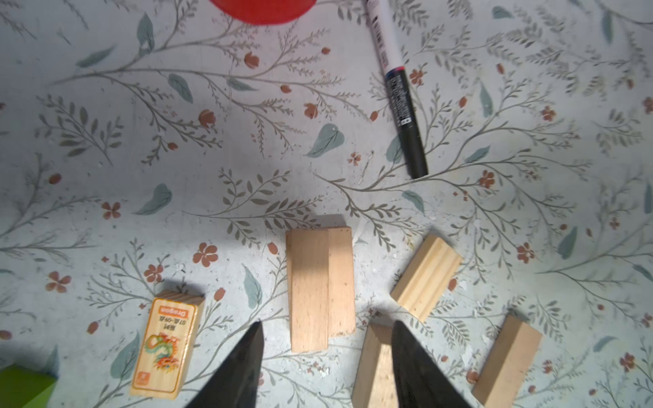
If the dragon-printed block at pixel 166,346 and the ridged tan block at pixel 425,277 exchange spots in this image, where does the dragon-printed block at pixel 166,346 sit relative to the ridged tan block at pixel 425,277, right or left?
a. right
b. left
a.
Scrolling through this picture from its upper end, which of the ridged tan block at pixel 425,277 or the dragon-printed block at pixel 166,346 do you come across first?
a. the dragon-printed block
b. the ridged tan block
b.
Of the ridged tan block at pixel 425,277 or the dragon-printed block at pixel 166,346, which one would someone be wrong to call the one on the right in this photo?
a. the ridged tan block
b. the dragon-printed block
b.
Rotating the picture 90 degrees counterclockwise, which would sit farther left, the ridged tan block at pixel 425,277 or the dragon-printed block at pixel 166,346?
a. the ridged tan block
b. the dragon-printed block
a.
